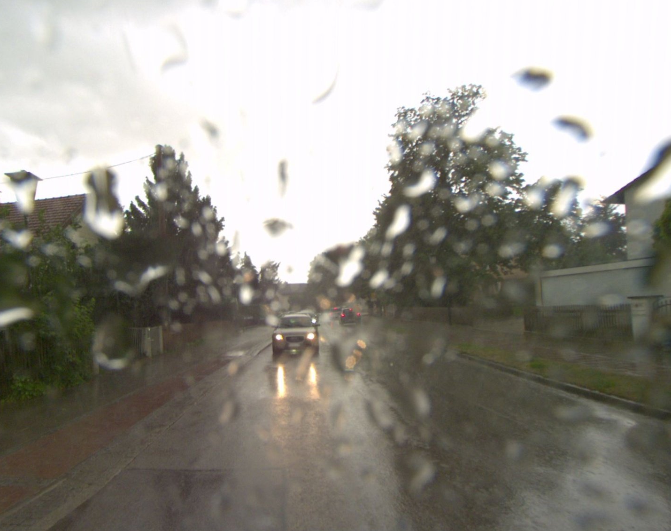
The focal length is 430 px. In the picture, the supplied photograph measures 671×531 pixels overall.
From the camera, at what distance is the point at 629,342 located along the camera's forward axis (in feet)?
42.2

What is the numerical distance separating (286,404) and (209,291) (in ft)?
55.9

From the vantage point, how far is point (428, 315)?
103 feet

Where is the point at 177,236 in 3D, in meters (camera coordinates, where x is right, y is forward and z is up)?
(-9.86, 25.30, 1.81)

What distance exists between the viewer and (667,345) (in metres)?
12.7

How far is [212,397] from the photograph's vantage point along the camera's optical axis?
8.05m

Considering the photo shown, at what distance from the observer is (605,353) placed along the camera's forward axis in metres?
13.5

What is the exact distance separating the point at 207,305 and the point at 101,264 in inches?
353

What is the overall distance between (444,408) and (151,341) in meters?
10.5

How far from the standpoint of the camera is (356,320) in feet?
118

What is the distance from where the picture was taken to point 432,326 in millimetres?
27893

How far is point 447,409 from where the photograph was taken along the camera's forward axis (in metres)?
7.10

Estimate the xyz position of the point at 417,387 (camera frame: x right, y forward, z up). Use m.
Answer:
(1.60, 9.01, -2.54)

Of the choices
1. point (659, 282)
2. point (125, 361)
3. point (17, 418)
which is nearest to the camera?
point (17, 418)

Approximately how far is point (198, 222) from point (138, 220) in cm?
337

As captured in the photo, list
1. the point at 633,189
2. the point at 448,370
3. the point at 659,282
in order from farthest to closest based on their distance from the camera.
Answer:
the point at 633,189 → the point at 659,282 → the point at 448,370

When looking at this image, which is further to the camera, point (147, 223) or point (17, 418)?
point (147, 223)

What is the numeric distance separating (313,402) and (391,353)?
8253 millimetres

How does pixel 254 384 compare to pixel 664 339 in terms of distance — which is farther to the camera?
pixel 664 339

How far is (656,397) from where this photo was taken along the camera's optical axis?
24.7ft

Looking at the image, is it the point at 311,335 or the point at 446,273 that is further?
the point at 446,273

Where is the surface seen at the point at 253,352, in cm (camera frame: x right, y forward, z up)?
(-334, 1621, -339)

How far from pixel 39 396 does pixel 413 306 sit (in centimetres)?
3321
